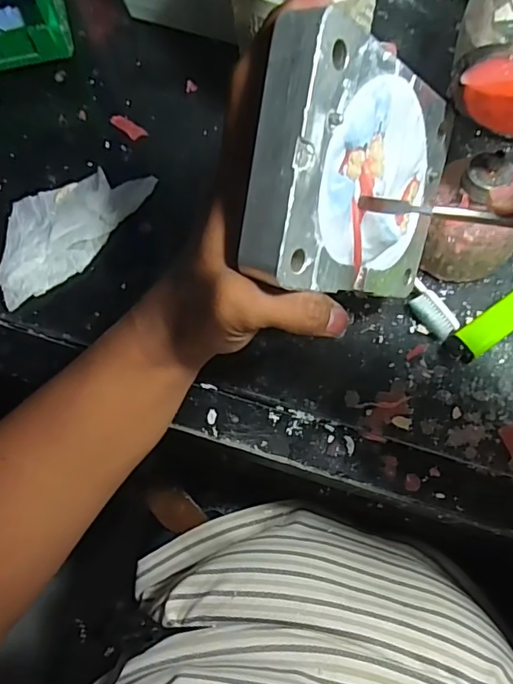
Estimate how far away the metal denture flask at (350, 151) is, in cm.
26.4
